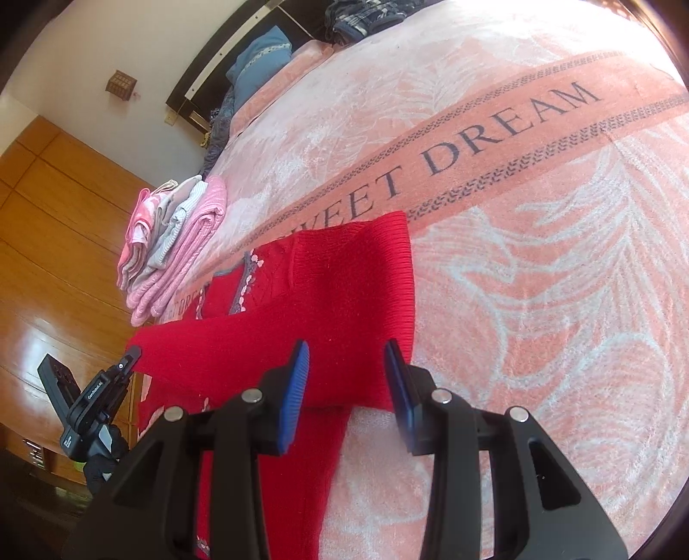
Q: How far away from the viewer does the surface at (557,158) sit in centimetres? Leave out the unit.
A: 13.0
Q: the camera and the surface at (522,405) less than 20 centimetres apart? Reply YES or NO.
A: YES
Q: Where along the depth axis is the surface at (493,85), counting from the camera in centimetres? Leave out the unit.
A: 19.5
